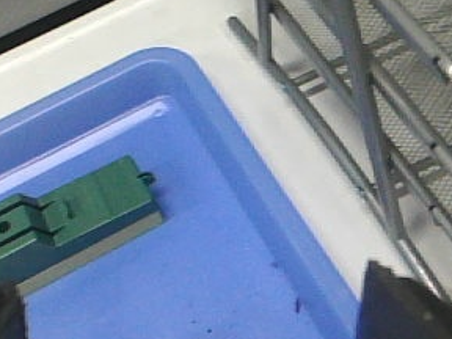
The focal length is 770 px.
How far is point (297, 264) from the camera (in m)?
0.443
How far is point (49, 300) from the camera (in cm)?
48.7
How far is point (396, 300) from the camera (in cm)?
10.4
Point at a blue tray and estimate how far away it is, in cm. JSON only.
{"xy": [234, 284], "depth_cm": 46.5}
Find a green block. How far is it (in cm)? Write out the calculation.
Location: (35, 240)
Edge pixels: (53, 192), (88, 261)
Span in the image = sqrt((88 - 53)^2 + (261 - 192)^2) = 77 px
Actual span: about 4.9 cm
Depth = focal length * actual span / span in the image = 770 * 4.9 / 77 = 49.0 cm
